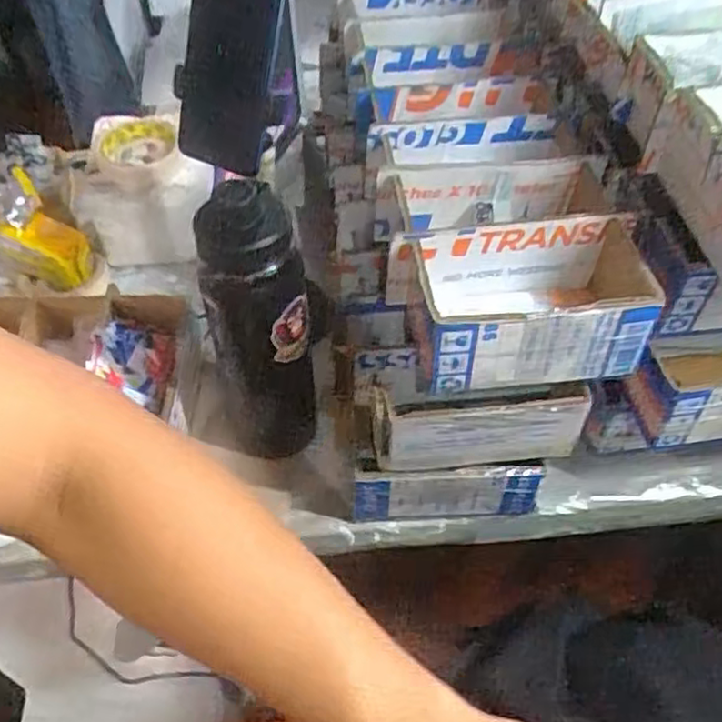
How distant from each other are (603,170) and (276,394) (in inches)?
13.52

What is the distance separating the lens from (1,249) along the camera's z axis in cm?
75.8

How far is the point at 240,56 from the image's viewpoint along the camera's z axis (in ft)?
2.039

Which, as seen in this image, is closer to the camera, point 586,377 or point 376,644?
point 376,644

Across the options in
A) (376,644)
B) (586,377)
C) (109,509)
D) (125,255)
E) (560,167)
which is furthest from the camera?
(125,255)

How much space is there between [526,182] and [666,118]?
0.109 m

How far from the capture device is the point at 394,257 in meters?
0.506

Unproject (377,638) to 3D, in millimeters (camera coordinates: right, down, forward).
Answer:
(8, 135, 340)

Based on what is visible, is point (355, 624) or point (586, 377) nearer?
point (355, 624)

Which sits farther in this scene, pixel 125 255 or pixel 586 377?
pixel 125 255

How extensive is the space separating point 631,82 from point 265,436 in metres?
0.451

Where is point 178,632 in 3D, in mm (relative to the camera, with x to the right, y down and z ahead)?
(-84, 125, 323)

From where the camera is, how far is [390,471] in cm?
54.8

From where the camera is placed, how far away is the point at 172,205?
0.776m

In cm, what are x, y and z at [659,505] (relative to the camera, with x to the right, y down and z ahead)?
(26.9, 13.0, 63.2)

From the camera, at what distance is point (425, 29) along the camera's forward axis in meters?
0.748

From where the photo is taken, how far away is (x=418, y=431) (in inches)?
19.78

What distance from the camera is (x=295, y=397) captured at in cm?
65.6

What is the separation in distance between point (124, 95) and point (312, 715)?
5.002 ft

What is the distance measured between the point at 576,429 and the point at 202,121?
20.02 inches

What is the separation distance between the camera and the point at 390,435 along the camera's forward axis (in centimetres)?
50.4

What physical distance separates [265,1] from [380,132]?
5.13 inches

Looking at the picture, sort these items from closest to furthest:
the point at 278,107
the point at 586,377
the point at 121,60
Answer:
1. the point at 586,377
2. the point at 278,107
3. the point at 121,60
